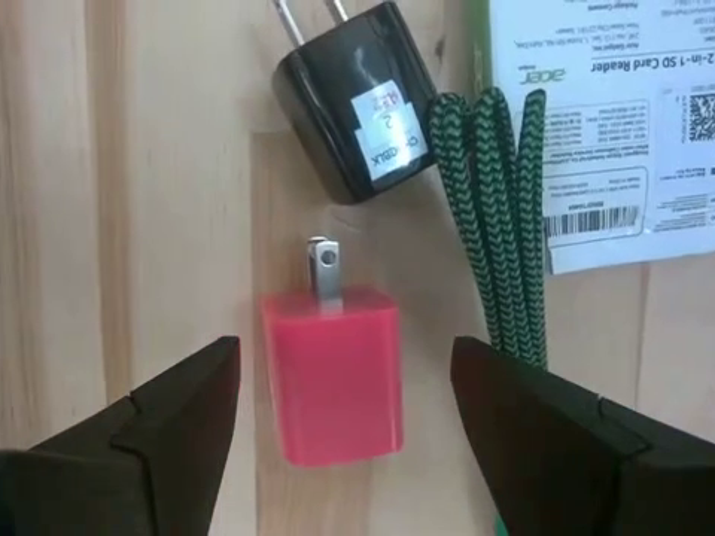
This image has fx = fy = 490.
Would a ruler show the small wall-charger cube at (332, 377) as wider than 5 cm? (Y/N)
N.
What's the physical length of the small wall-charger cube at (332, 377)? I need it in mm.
Roughly 57 mm.
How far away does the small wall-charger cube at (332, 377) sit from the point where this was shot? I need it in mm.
The depth is 119 mm.
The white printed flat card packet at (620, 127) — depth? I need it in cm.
I'd estimate 13.7 cm.
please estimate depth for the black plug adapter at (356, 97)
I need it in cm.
Maybe 11.0 cm.
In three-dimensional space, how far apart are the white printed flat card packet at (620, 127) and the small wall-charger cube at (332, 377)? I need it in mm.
I'd say 108 mm.
